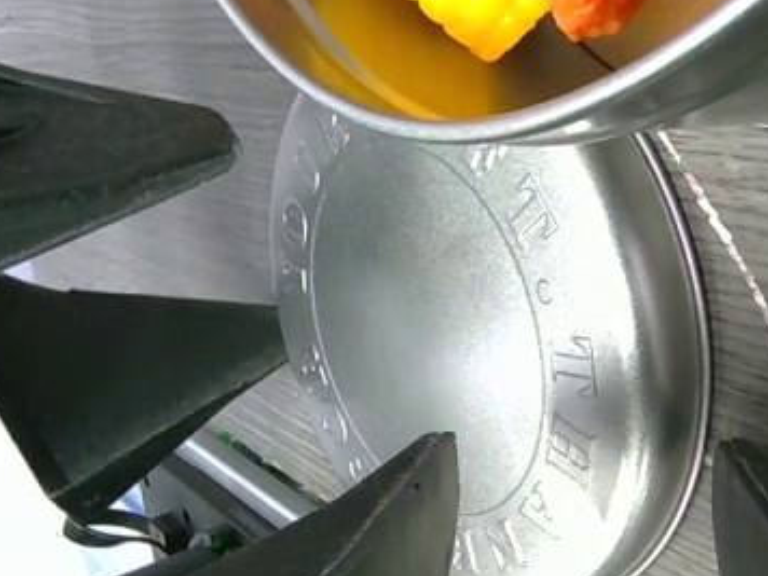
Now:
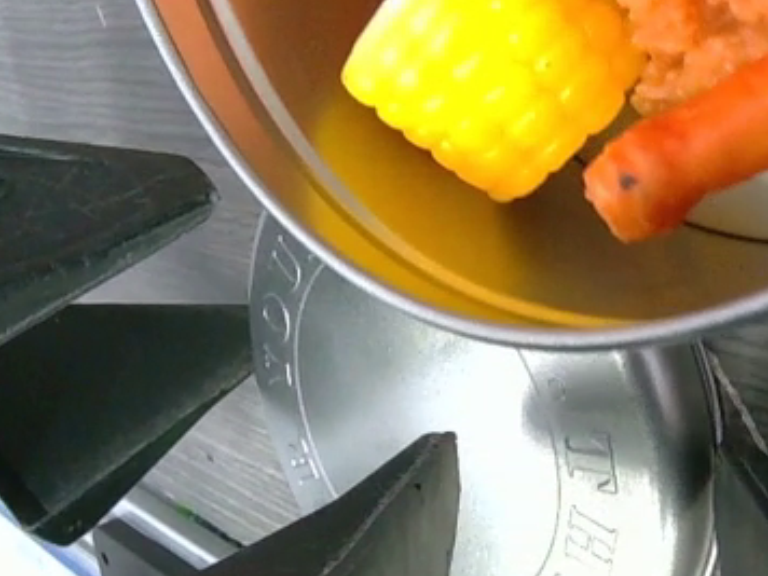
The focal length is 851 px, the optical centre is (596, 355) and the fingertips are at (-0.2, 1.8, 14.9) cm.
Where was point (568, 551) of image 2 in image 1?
[549, 457]
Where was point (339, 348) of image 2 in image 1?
[352, 258]
